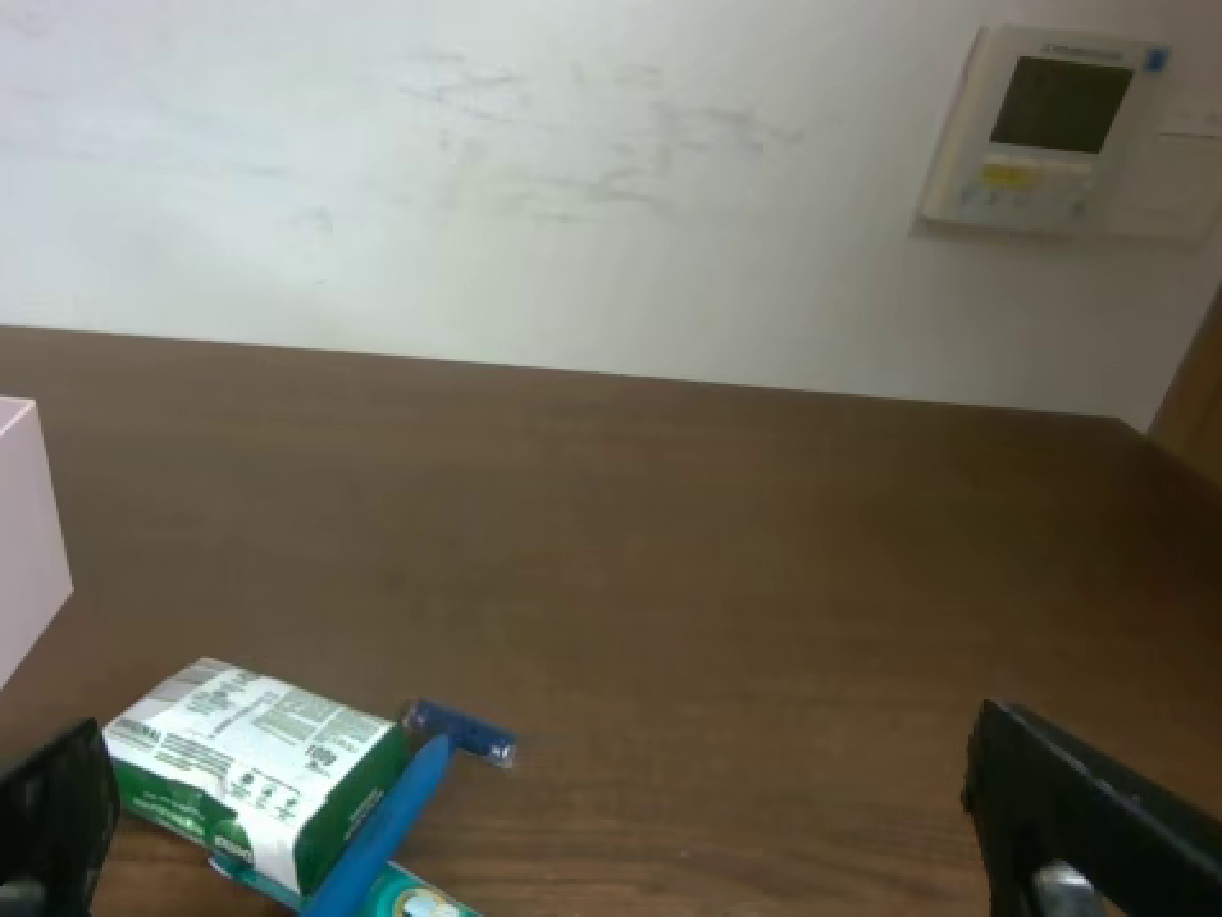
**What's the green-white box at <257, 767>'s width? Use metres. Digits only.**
0.054

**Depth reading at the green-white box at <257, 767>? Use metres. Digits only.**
0.247

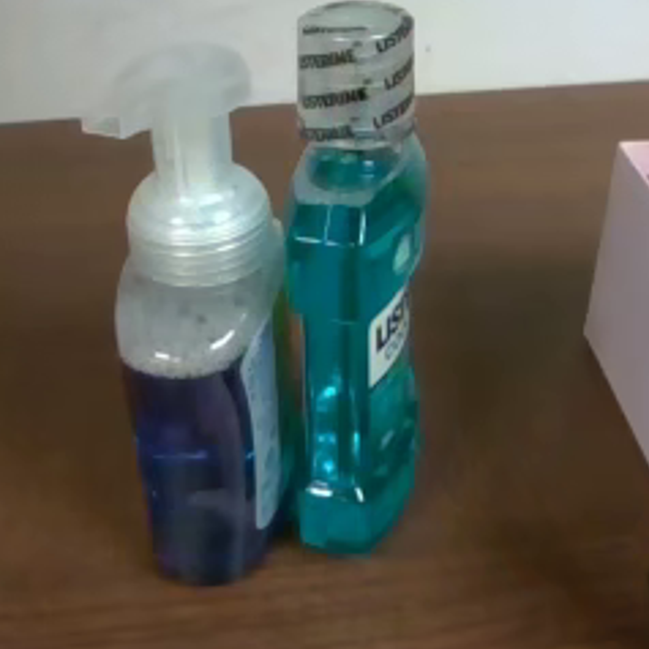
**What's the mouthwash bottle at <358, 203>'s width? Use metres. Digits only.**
0.035

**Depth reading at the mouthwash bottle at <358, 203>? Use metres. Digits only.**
0.242

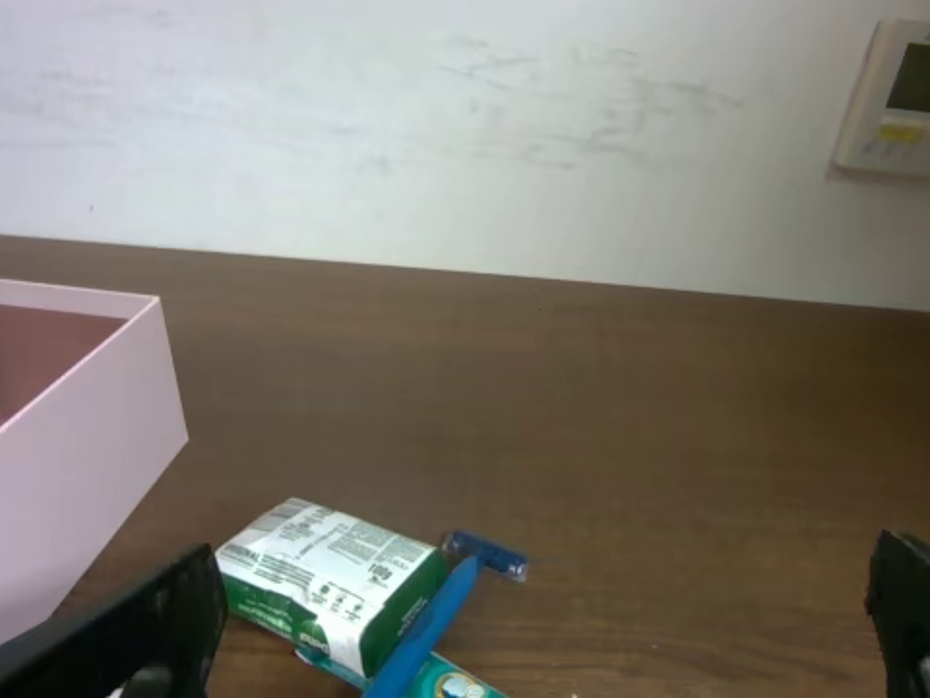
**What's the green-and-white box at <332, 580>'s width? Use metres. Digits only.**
0.053

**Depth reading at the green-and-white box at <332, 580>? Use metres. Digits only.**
0.248

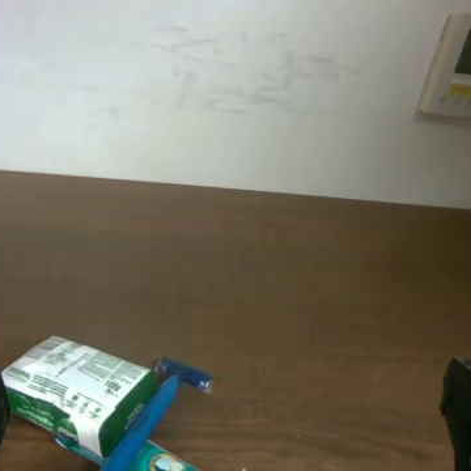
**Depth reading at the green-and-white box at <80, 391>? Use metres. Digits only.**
0.248

